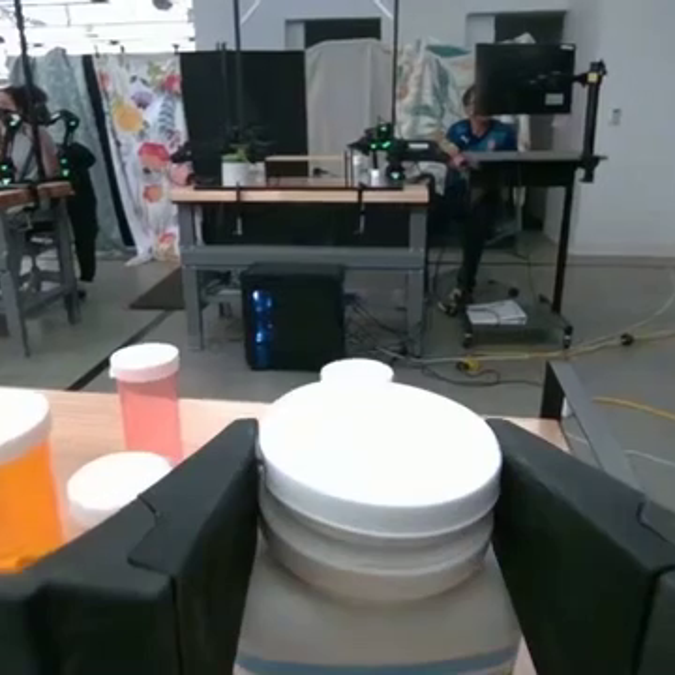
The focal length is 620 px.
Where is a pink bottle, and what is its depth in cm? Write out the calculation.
Position in the image: (145, 364)
Edge pixels: (122, 405), (178, 403)
Apparent size = sqrt((178 - 122)**2 + (405 - 403)**2) = 56 px
Real size ~ 2.2 cm
Depth = focal length * real size / apparent size = 620 * 2.2 / 56 = 24.4 cm
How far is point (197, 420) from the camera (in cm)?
32.5
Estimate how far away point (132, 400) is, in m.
0.24
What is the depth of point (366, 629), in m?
0.09
